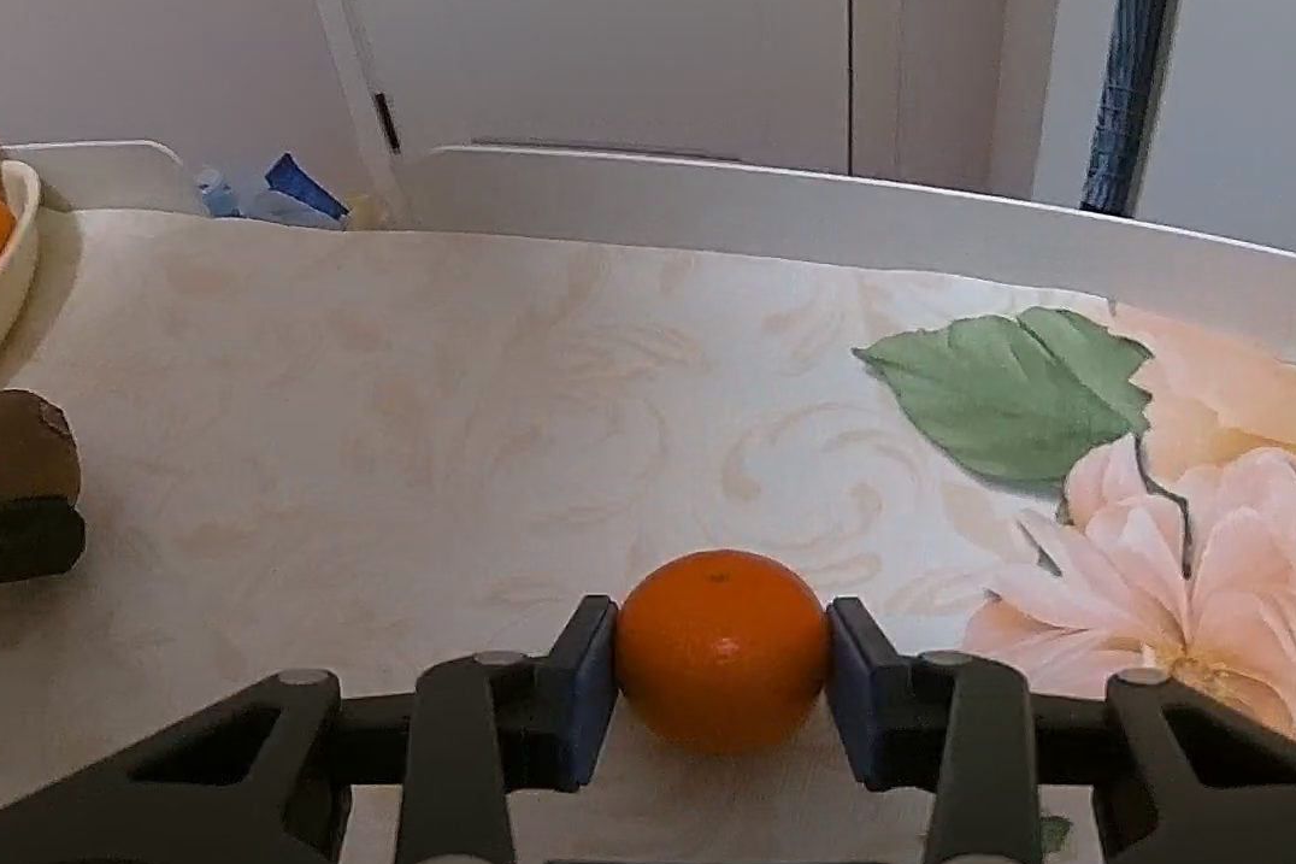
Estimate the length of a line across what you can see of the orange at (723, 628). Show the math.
True span ≈ 3.1 cm
Endpoints: (723, 550), (723, 756)
Span in pixels = 756 - 550 = 206 px
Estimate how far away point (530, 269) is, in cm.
24.7
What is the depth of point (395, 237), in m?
0.265
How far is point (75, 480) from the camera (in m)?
0.184
